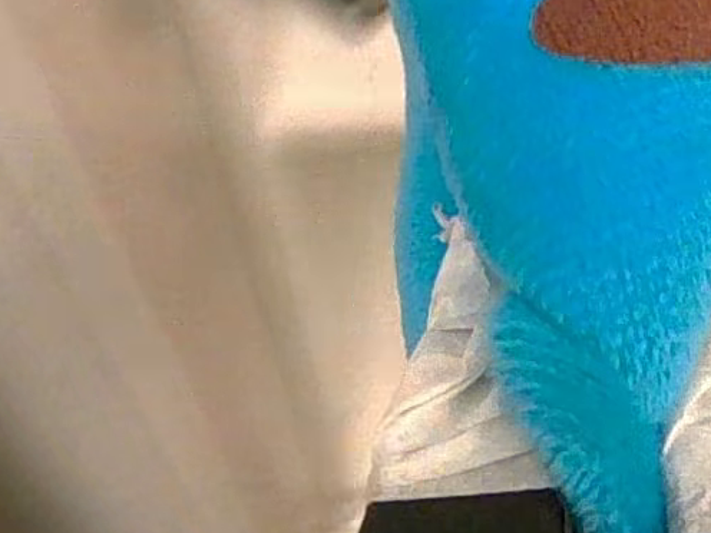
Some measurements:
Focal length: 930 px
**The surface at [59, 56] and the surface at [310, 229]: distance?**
Around 23 centimetres, point to point.

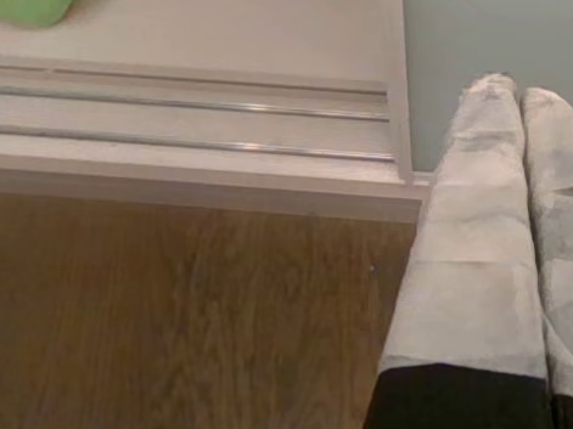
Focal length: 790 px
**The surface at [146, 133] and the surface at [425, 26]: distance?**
Around 34 centimetres, point to point.

